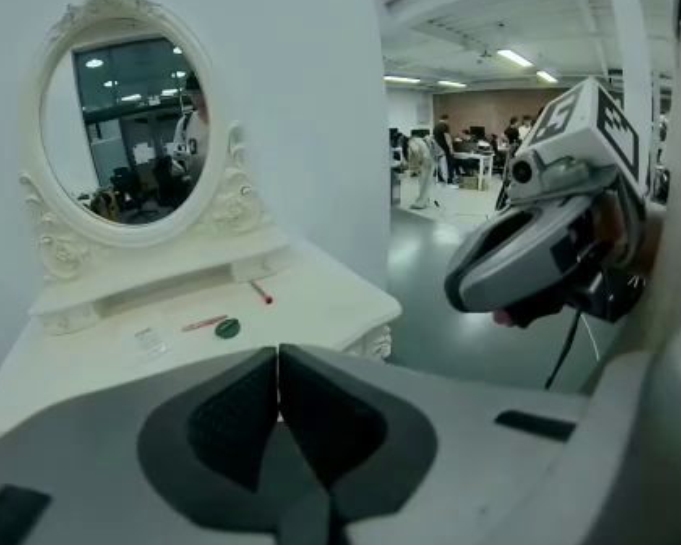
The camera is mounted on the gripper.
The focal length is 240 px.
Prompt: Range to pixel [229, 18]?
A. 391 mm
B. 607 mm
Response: A

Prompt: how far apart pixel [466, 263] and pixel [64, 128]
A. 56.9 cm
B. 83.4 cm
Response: B

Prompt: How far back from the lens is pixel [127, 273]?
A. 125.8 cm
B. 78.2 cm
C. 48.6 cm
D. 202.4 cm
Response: C

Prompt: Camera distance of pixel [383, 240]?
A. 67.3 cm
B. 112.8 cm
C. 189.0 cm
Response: B

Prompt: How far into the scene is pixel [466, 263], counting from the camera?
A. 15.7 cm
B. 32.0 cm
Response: A

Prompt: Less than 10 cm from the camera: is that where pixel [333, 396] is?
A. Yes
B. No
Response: A

